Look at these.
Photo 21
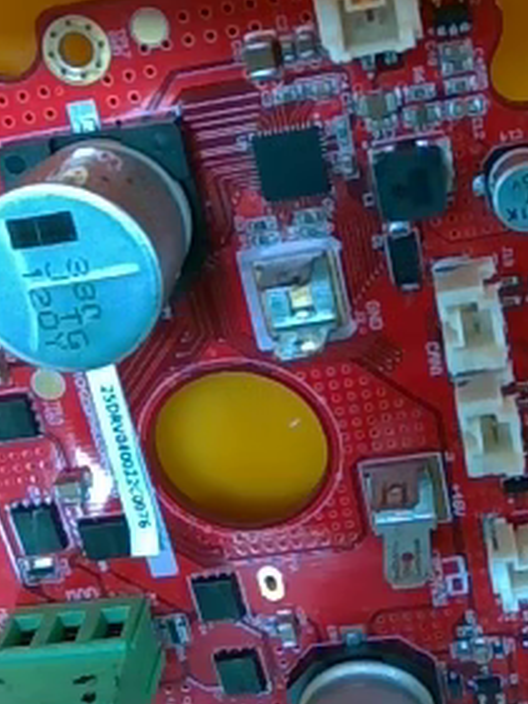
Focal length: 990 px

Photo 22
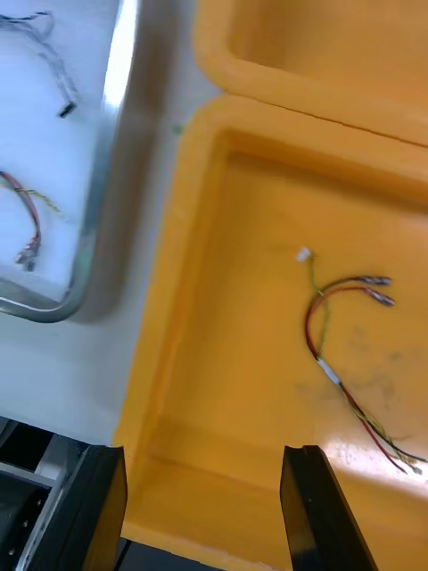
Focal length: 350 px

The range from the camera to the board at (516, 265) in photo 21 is four inches.
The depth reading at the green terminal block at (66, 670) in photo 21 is four inches.
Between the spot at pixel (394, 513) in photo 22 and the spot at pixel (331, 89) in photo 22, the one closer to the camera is the spot at pixel (331, 89) in photo 22.
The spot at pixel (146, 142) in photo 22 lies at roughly ten inches from the camera.
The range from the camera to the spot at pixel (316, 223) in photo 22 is ten inches.
